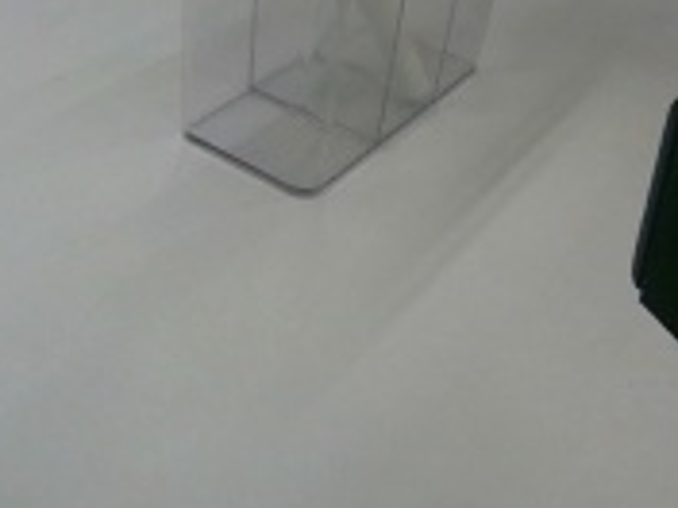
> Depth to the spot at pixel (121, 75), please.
0.337 m
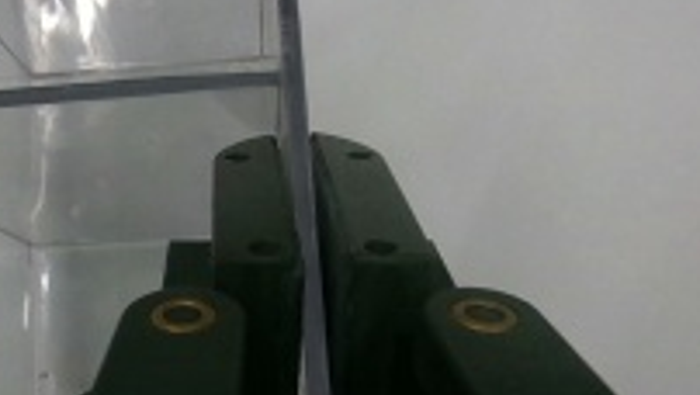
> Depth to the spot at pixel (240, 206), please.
0.093 m
